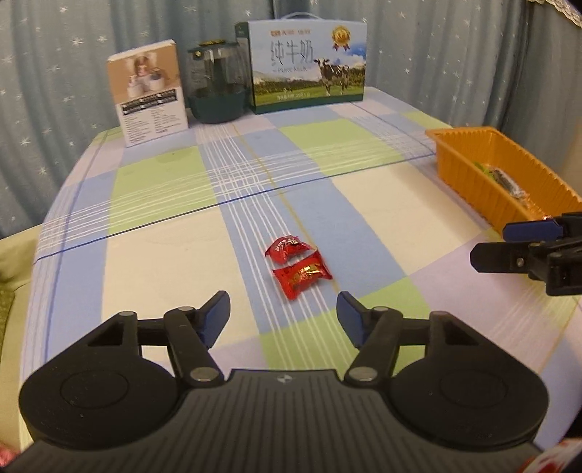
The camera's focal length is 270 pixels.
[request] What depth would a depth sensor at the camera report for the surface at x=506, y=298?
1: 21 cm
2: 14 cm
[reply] 1
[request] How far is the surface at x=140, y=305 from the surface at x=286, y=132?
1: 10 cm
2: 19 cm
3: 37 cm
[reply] 3
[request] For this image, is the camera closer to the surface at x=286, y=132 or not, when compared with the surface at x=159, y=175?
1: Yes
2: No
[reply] 2
